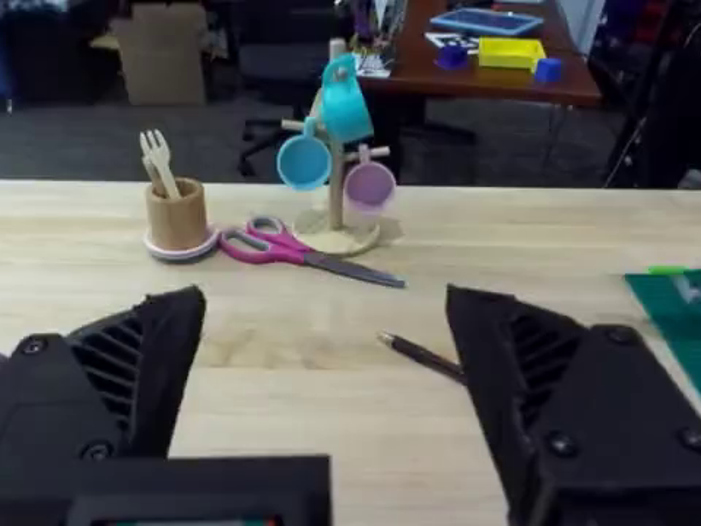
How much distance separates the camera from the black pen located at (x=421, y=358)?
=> Estimated at 18.0 in.
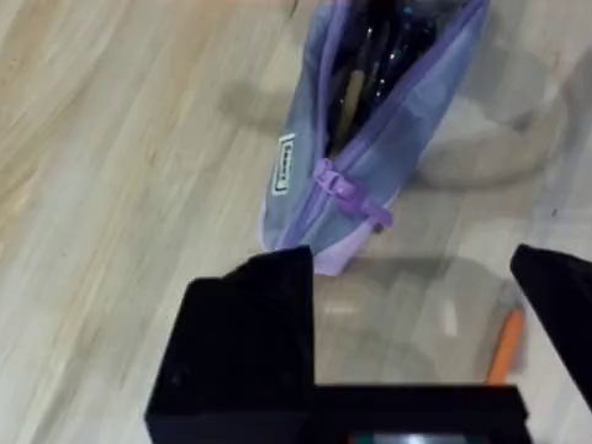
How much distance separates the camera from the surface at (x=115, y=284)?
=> Estimated at 13.8 in.
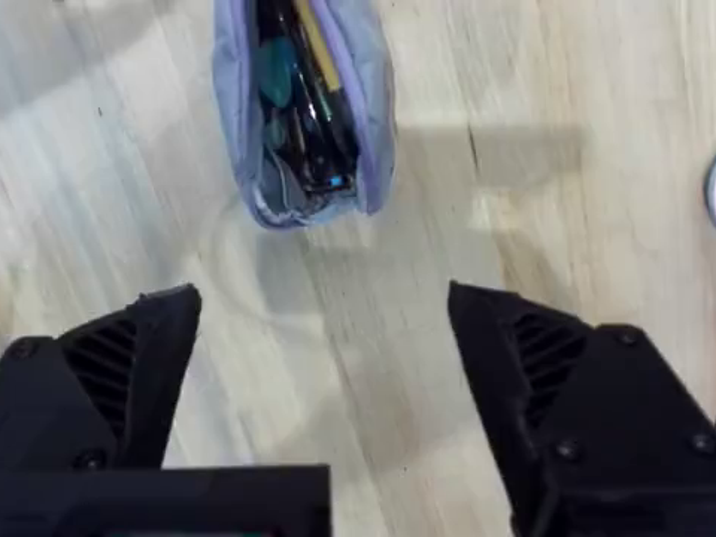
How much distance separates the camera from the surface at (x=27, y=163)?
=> Estimated at 15.2 in.
